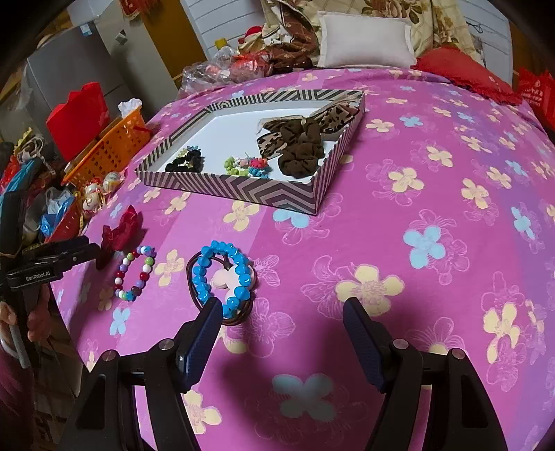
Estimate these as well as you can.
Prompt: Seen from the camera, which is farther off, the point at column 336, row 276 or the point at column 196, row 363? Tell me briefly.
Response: It would be the point at column 336, row 276.

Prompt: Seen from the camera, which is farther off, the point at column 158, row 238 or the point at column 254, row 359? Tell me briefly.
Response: It would be the point at column 158, row 238.

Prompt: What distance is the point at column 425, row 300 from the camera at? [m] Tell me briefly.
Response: It's roughly 0.117 meters from the lens.

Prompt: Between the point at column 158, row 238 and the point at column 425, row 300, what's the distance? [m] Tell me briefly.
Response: ~0.269 meters

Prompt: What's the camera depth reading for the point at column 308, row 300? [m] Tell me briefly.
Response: The point at column 308, row 300 sits about 0.142 meters away.

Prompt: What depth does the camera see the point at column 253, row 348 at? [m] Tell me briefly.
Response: Somewhere near 0.133 meters.

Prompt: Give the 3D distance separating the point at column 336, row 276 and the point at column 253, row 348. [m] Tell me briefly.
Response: They're about 0.076 meters apart.

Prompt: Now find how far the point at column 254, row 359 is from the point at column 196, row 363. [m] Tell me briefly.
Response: I'd say 0.066 meters.

